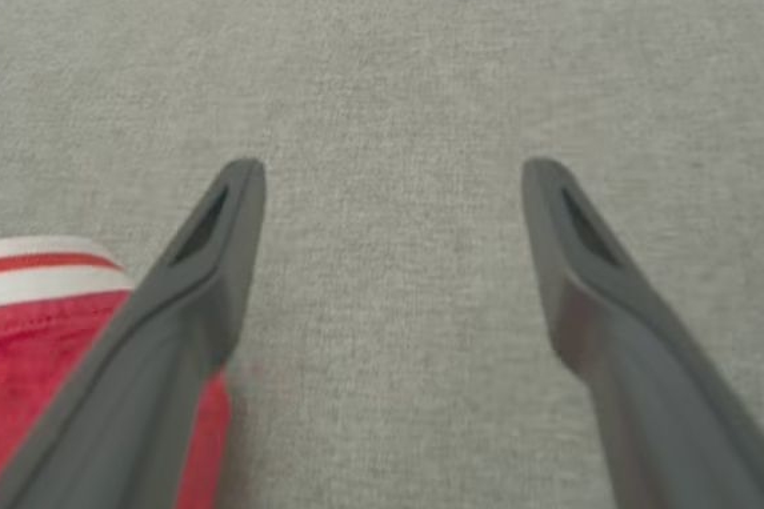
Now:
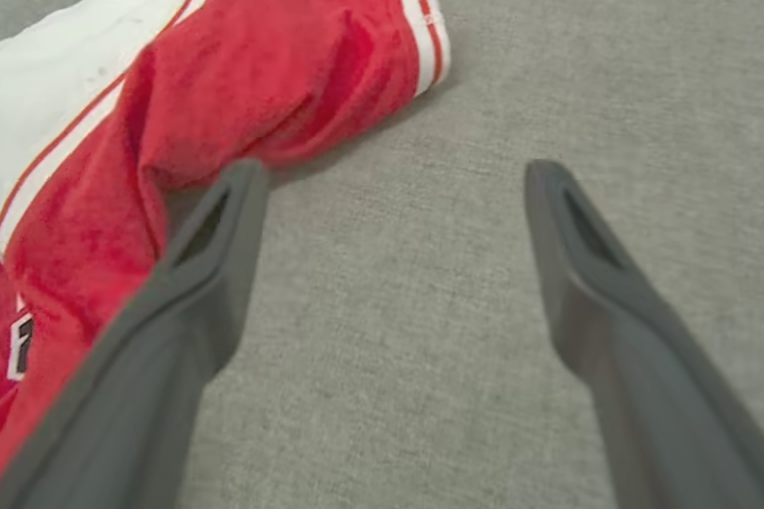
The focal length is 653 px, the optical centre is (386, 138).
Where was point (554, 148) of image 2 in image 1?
[310, 127]
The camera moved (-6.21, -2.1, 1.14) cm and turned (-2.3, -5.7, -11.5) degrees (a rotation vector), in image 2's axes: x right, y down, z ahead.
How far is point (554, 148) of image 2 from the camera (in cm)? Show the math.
Match in image 1: (310, 127)
Lens distortion: small
Corrected for the turn = (310, 127) rotated by (2.3, 5.7, 11.5) degrees = (381, 93)
Parallax in x = 381 - 554 = -173 px
Pixels from centre = 381 - 386 = -5 px
Depth = (focal length * move right - pixels from centre * move ahead) / parallax = (653 * (-6.21) - (-5) * 1.14) / (-173) = (-4055.13 - (-5.7)) / (-173) = -4049.43 / (-173) = 23.4 cm
